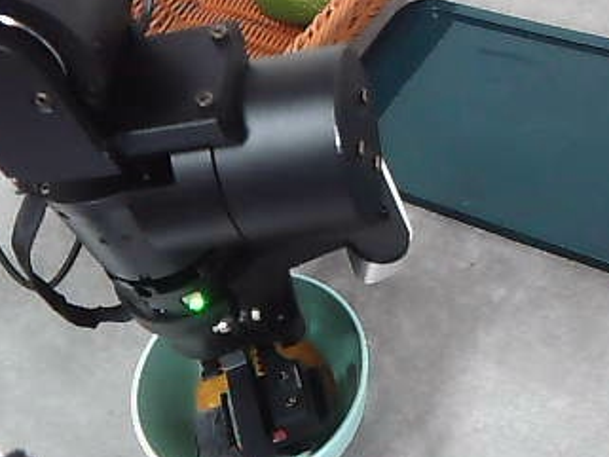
point [433, 448] → the plate at pixel [572, 141] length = 21 centimeters.
point [433, 448] observed depth = 43 centimeters.
the plate at pixel [572, 141] camera depth = 52 centimeters.
point [133, 107] camera distance = 26 centimeters.
